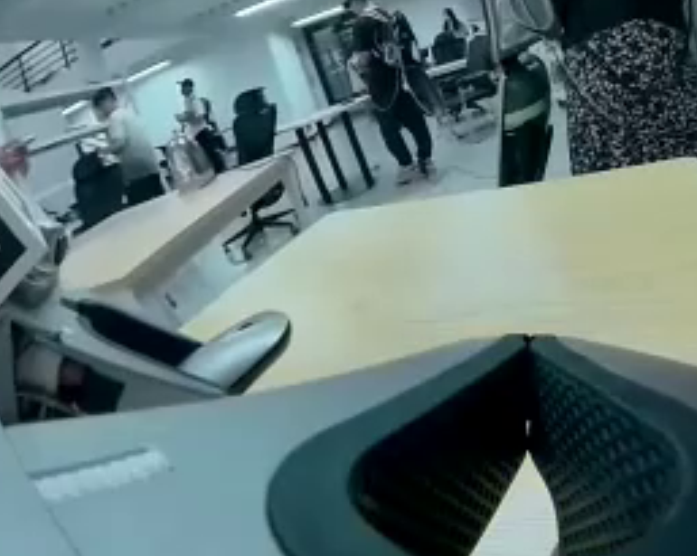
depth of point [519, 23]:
0.581 m
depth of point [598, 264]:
0.300 m
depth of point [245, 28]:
4.545 m
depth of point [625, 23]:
0.462 m
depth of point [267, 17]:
4.457 m
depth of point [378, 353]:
0.348 m
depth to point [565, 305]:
0.284 m
